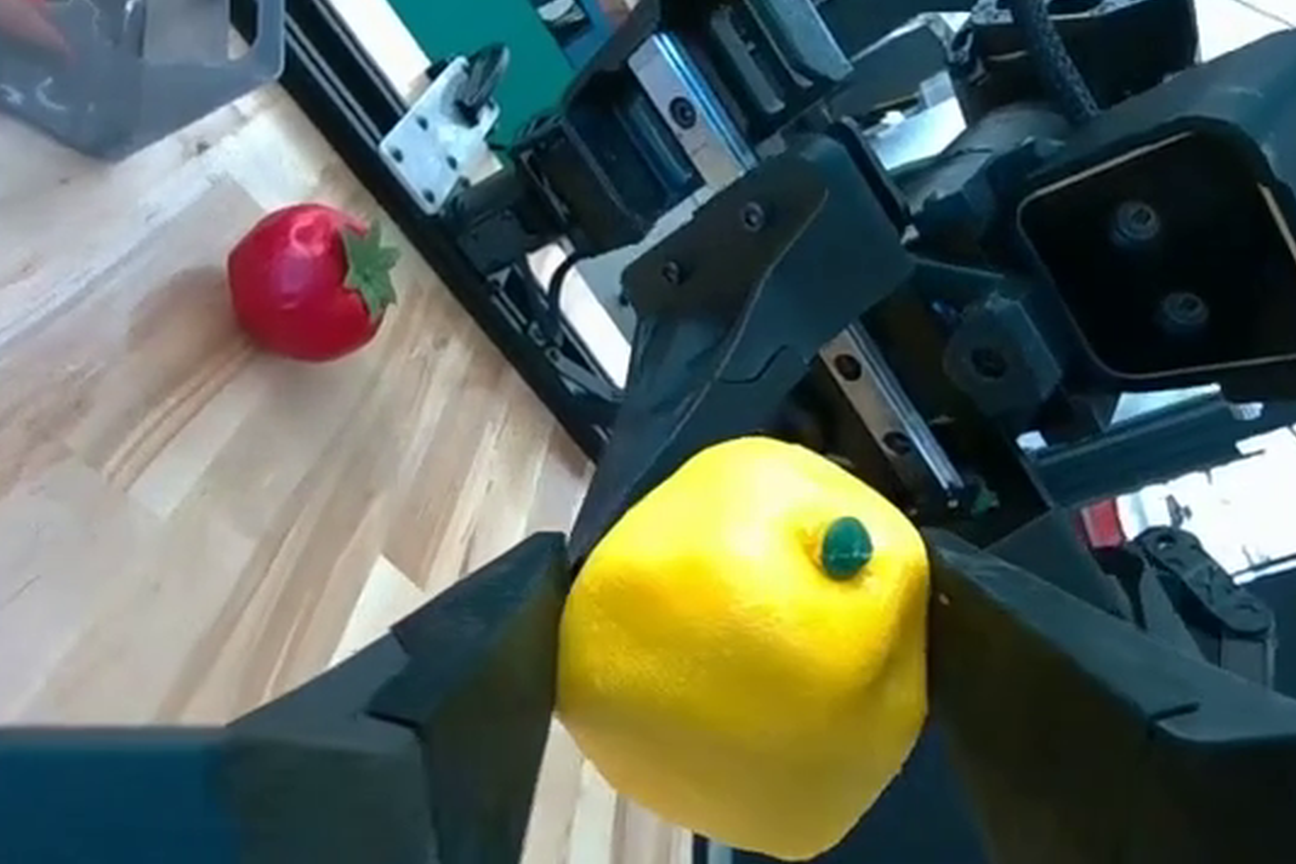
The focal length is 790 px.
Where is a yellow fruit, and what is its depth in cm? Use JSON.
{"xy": [741, 697], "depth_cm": 8.6}
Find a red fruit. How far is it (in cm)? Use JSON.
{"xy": [309, 268], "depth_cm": 33.1}
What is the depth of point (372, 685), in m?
0.063
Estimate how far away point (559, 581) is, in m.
0.097
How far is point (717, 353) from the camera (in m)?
0.135
